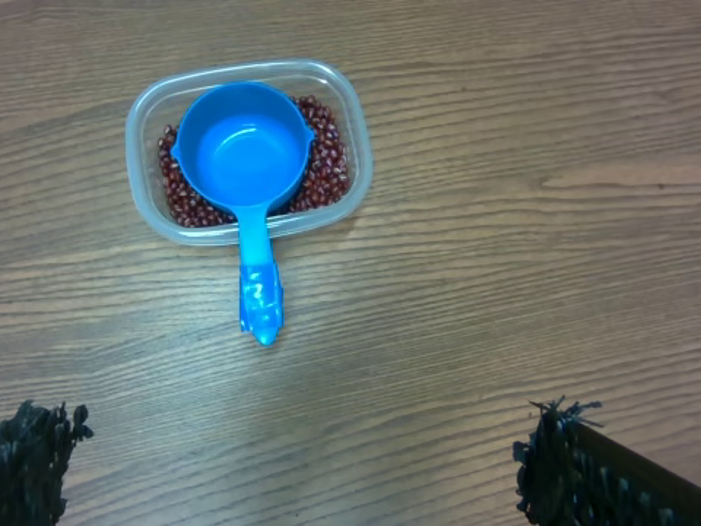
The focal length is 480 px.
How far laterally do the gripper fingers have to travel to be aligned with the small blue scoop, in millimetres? 49 left
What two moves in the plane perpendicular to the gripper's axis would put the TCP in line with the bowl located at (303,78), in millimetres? 3 left, 50 up
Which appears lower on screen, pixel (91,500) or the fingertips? pixel (91,500)
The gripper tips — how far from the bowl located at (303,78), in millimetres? 291
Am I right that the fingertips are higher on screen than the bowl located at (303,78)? no
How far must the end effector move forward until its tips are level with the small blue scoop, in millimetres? 287
